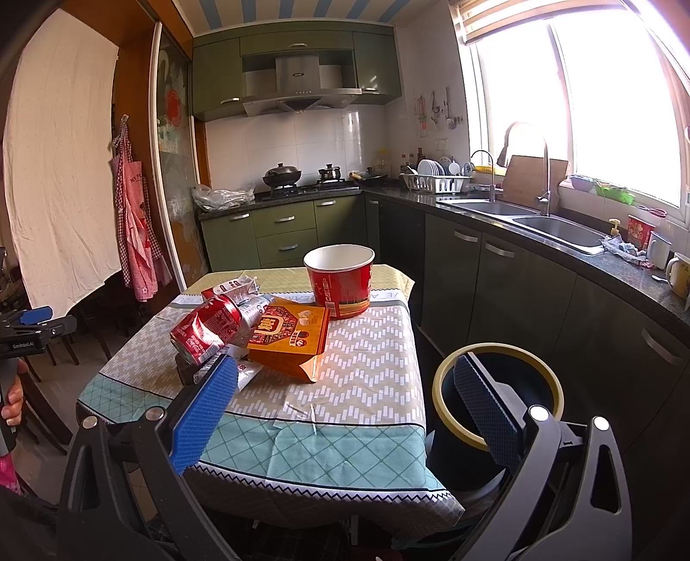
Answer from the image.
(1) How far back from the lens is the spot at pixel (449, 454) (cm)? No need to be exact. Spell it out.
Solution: thirty-four centimetres
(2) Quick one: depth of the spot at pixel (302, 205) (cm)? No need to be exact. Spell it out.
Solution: one hundred ninety-two centimetres
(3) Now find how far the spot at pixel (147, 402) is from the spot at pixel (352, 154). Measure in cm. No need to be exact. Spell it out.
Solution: two hundred fifty-two centimetres
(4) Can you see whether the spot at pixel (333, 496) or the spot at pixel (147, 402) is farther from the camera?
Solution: the spot at pixel (147, 402)
